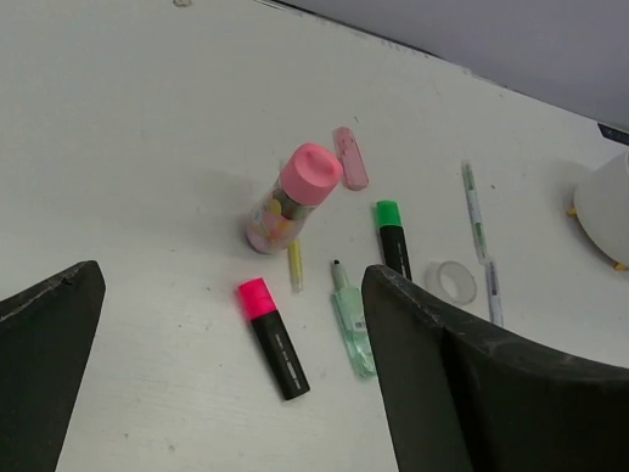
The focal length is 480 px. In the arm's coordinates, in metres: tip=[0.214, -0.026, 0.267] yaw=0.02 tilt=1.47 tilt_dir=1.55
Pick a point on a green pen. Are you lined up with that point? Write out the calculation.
Green pen: at (347, 299)
Spot straight below the gripper: (122, 418)
Gap right in the picture ~ 0.191 m
Gap up in the picture ~ 0.116 m
Picture right, in the arm's axes = (cos(yaw), sin(yaw)) = (cos(0.02), sin(0.02)) = (1.000, 0.020)
Picture up, in the arm's axes = (-sin(yaw), cos(yaw)) = (-0.020, 1.000)
Move = gap right * picture right + gap up * picture up = 0.191 * (1.000, 0.020) + 0.116 * (-0.020, 1.000) = (0.189, 0.120) m
New position = tip + move = (0.214, -0.026) + (0.189, 0.120) = (0.403, 0.094) m
Length of the move = sqrt(0.189**2 + 0.120**2) = 0.224 m
Lined up (within 0.02 m)? 0.224 >= 0.02, so no
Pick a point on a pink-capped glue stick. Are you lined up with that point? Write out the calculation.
Pink-capped glue stick: at (309, 178)
Spot straight below the gripper: (122, 418)
Gap right in the picture ~ 0.100 m
Gap up in the picture ~ 0.157 m
Picture right, in the arm's axes = (cos(yaw), sin(yaw)) = (cos(0.02), sin(0.02)) = (1.000, 0.020)
Picture up, in the arm's axes = (-sin(yaw), cos(yaw)) = (-0.020, 1.000)
Move = gap right * picture right + gap up * picture up = 0.100 * (1.000, 0.020) + 0.157 * (-0.020, 1.000) = (0.097, 0.159) m
New position = tip + move = (0.214, -0.026) + (0.097, 0.159) = (0.311, 0.133) m
Length of the move = sqrt(0.097**2 + 0.159**2) = 0.186 m
Lined up (within 0.02 m)? 0.186 >= 0.02, so no
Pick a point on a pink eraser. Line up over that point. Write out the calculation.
Pink eraser: at (355, 175)
Spot straight below the gripper: (122, 418)
Gap right in the picture ~ 0.216 m
Gap up in the picture ~ 0.268 m
Picture right, in the arm's axes = (cos(yaw), sin(yaw)) = (cos(0.02), sin(0.02)) = (1.000, 0.020)
Picture up, in the arm's axes = (-sin(yaw), cos(yaw)) = (-0.020, 1.000)
Move = gap right * picture right + gap up * picture up = 0.216 * (1.000, 0.020) + 0.268 * (-0.020, 1.000) = (0.211, 0.272) m
New position = tip + move = (0.214, -0.026) + (0.211, 0.272) = (0.425, 0.246) m
Length of the move = sqrt(0.211**2 + 0.272**2) = 0.344 m
Already lined up (within 0.02 m)? 0.344 >= 0.02, so no
